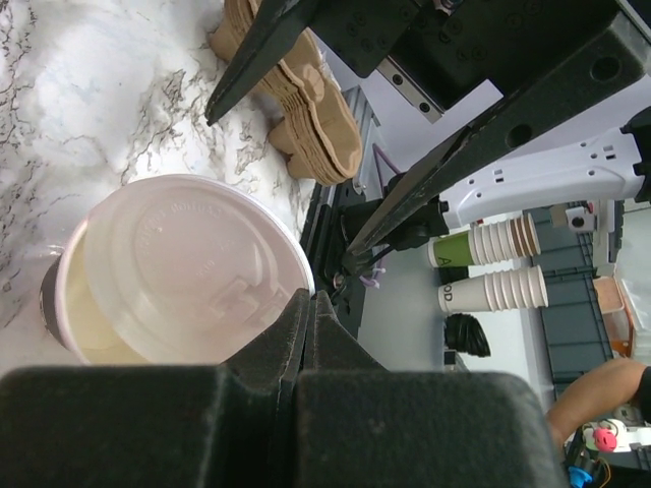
> In this picture, how far from the camera is point (220, 145), in millimetres? Format: JSON
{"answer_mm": 376}
> Guess how far the round white plastic lid near (183, 264) is from the lens. (in millimetres) Format: JSON
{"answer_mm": 168}
> Is the gap between the camera and point (539, 168) smaller than 1000 millimeters? Format: JSON
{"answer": true}
> Let me know the depth of point (582, 163). (in millimetres) Format: JSON
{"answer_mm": 407}
> Is the camera closer to point (398, 266) than to point (430, 52)? Format: JSON
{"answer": false}
> Guess how far point (192, 75) is from the lens. (in millimetres) Format: JSON
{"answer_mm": 361}
